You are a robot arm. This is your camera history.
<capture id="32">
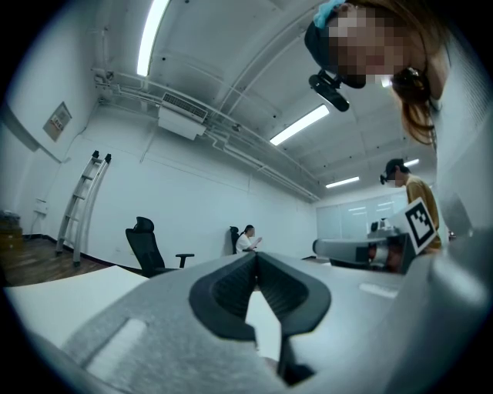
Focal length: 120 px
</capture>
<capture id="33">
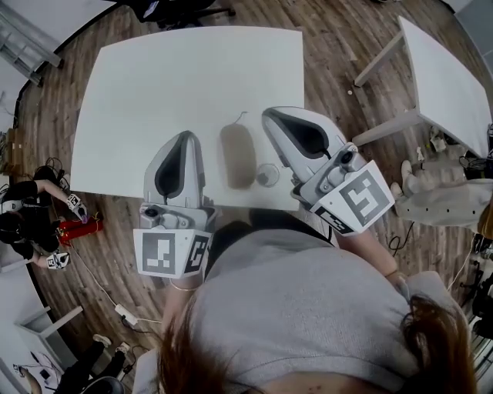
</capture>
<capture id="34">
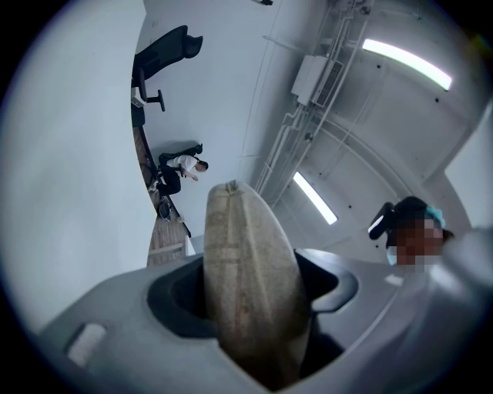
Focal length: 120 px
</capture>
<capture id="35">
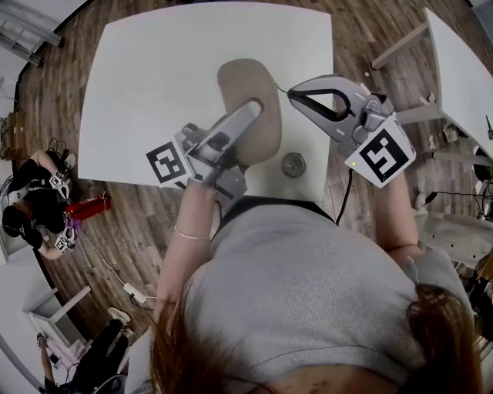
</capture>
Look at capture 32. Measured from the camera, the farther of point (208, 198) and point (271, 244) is point (271, 244).
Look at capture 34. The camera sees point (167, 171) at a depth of 1.66 m.
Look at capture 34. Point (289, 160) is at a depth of 2.80 m.
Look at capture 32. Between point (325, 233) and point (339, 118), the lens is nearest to point (339, 118).
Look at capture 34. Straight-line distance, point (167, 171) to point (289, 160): 2.66 m.
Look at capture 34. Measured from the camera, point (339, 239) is 2.29 m away.
